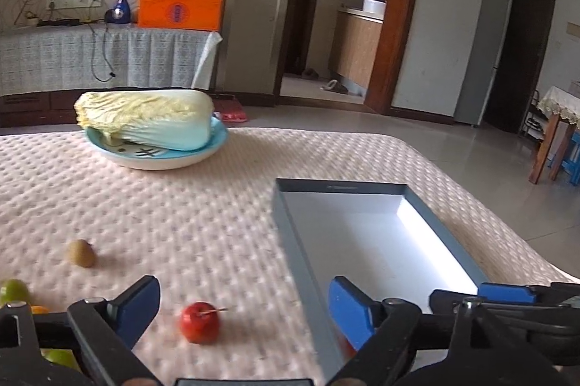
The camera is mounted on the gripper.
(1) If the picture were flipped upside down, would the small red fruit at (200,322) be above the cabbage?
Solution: yes
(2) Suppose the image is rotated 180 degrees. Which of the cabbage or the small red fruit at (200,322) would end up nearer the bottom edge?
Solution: the cabbage
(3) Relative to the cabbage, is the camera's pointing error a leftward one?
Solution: no
